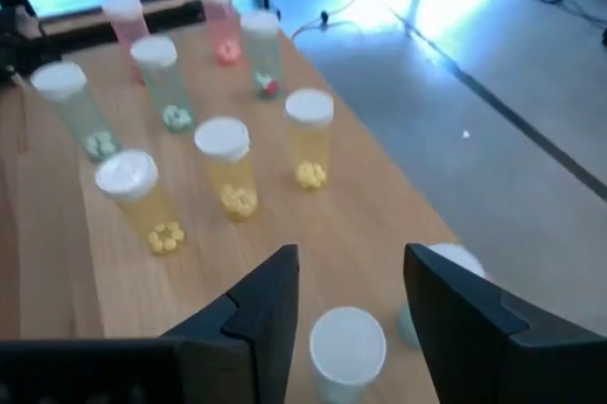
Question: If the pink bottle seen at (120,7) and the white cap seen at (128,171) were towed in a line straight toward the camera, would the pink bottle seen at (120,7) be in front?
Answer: no

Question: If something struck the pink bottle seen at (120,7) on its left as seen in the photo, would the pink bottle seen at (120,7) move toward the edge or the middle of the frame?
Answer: the middle

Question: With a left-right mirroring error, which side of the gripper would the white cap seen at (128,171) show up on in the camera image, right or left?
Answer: right

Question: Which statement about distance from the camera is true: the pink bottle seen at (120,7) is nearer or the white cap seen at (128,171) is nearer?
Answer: the white cap is nearer

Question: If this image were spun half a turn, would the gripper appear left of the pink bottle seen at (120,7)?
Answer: yes

